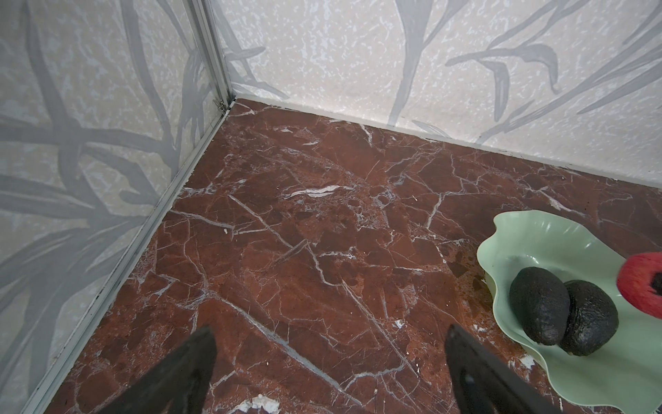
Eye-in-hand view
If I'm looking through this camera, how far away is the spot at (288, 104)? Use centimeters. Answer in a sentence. The spot at (288, 104) has a depth from the camera of 52.5 centimeters.
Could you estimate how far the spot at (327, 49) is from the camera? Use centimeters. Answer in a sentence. The estimated depth of the spot at (327, 49) from the camera is 44.3 centimeters.
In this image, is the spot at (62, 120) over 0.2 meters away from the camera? yes
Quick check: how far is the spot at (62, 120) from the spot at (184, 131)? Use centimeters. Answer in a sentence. From the spot at (62, 120) to the spot at (184, 131) it is 19.9 centimeters.
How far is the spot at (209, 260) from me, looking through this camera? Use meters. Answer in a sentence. In this image, the depth of the spot at (209, 260) is roughly 0.334 meters.
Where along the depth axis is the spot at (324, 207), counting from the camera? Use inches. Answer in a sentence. The estimated depth of the spot at (324, 207) from the camera is 15.6 inches.
